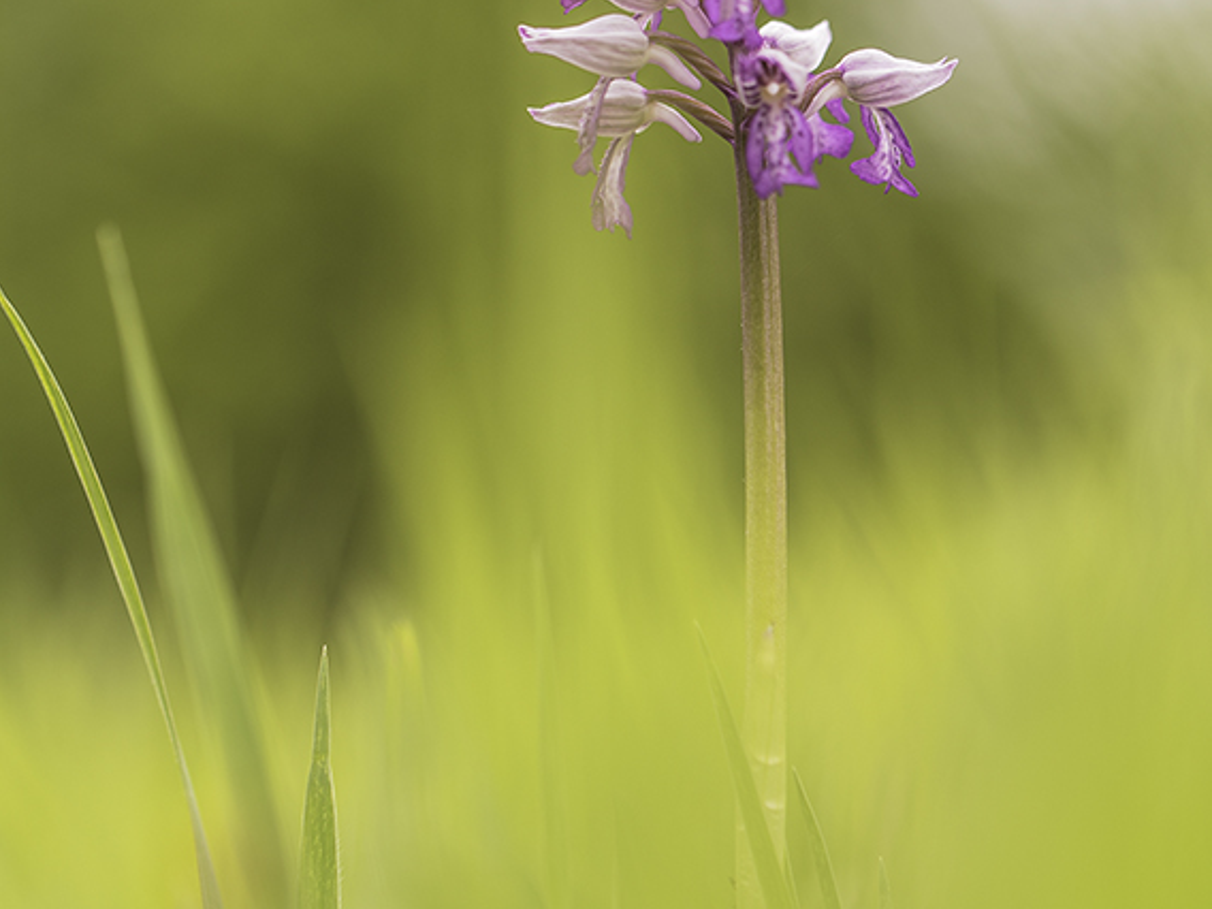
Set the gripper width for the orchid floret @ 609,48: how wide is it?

0.8 centimetres

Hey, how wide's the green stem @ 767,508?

0.4 centimetres

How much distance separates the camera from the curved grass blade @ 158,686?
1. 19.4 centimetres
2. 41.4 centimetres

1

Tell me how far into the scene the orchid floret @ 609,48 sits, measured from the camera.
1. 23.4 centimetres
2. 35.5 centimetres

1

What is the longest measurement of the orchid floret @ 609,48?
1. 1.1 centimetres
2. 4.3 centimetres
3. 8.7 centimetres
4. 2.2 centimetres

4

